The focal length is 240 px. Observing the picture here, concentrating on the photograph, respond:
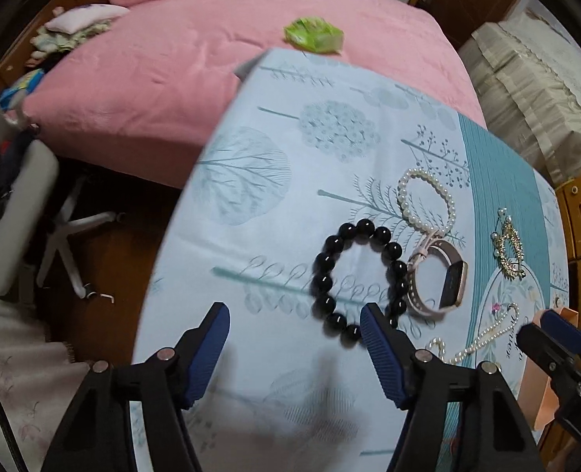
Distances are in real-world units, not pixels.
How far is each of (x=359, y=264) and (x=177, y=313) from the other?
0.148 meters

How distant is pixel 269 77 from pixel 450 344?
0.351 metres

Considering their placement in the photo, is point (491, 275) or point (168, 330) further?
point (491, 275)

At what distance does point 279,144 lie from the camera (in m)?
0.216

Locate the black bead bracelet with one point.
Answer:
[357,277]

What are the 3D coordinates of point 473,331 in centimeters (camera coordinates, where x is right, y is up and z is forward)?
(18.5, -9.4, 17.7)

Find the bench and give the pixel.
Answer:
[293, 157]

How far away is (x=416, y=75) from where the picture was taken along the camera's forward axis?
1.637 ft

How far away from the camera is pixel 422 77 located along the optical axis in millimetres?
502

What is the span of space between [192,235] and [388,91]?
11.85 inches

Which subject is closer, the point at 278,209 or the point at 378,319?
the point at 378,319

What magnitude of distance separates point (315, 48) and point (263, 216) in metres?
0.504

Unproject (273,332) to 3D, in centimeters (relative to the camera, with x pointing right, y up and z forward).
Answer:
(-1.2, -7.0, 16.5)

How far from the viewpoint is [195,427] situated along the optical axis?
0.133 meters

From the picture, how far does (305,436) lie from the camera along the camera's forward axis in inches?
5.49

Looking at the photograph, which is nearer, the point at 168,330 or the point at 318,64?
the point at 168,330

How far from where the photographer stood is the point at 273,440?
136 mm

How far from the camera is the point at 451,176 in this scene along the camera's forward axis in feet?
0.758

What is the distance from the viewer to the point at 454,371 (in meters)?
0.063
